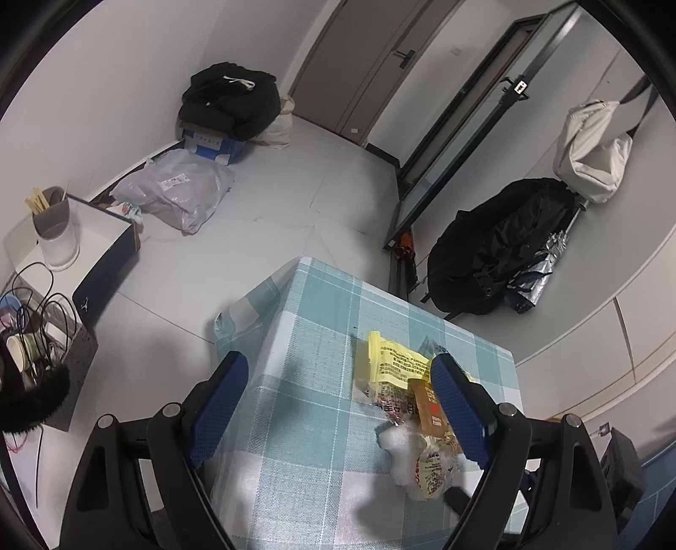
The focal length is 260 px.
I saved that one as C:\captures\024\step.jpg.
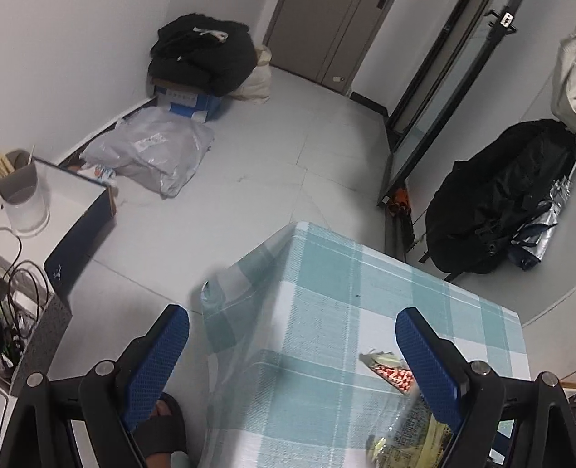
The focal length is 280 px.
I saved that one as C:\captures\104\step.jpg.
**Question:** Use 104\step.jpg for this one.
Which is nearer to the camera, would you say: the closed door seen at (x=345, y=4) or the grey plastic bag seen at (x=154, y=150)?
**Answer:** The grey plastic bag.

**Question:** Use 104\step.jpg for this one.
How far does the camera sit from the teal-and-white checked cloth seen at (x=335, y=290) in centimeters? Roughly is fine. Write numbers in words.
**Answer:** Twenty-eight centimetres.

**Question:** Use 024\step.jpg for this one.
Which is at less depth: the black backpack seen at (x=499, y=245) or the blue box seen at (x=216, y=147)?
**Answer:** The black backpack.

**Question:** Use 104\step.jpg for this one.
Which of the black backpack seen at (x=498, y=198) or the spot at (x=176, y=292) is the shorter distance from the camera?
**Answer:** The black backpack seen at (x=498, y=198).

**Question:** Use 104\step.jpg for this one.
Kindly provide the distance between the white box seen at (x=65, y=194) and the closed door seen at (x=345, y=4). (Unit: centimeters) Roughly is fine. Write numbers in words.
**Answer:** Two hundred twenty-nine centimetres.

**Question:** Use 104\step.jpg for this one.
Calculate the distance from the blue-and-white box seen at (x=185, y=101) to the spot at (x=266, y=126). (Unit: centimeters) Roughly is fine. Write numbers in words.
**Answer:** Forty-three centimetres.

